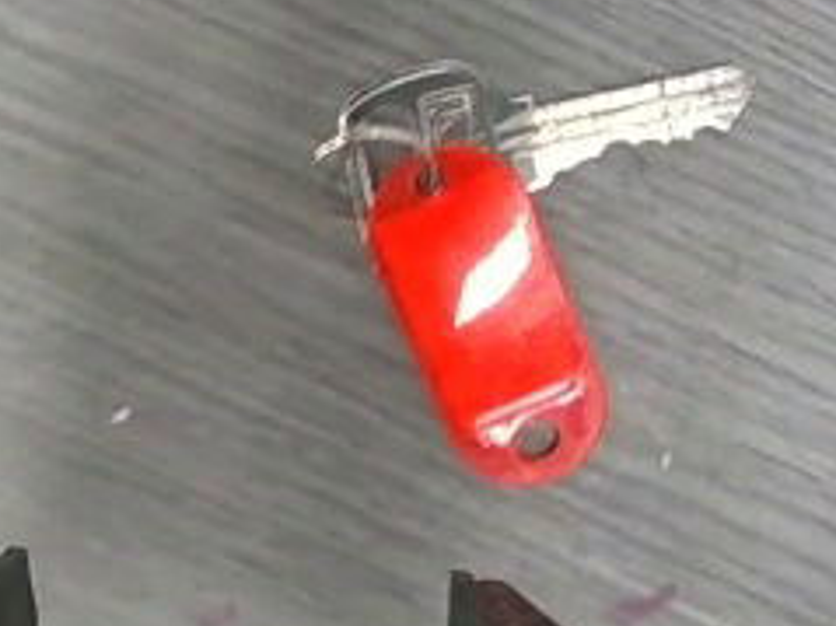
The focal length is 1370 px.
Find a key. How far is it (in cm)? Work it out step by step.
Location: (557, 134)
Opposite edges: (499, 150), (744, 110)
Span in the image = sqrt((744 - 499)^2 + (150 - 110)^2) = 248 px
Real span: about 3.2 cm
Depth = focal length * real span / span in the image = 1370 * 3.2 / 248 = 17.7 cm
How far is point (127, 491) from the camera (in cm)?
19.6
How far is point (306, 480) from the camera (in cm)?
19.4
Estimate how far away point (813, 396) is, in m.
0.187
